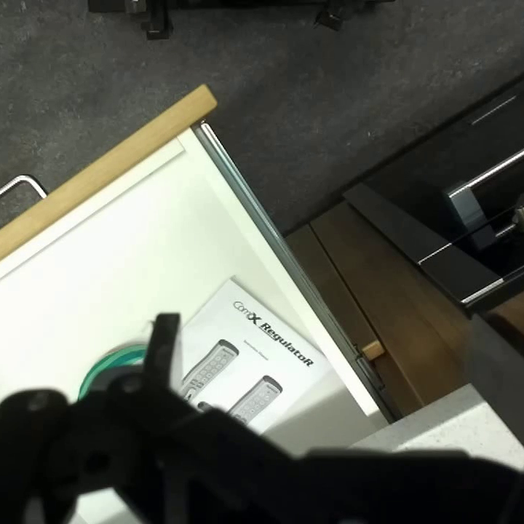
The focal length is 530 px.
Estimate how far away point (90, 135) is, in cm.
126.7
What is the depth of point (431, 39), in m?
1.168
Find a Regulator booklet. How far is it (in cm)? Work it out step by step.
Location: (251, 362)
Edge pixels: (188, 323), (290, 406)
Span in the image = √((290 − 188)² + (406 − 323)²) = 132 px
Physical span ≈ 14.6 cm
Depth = focal length × physical span / span in the image = 530 × 14.6 / 132 = 58.6 cm
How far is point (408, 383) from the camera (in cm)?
51.6
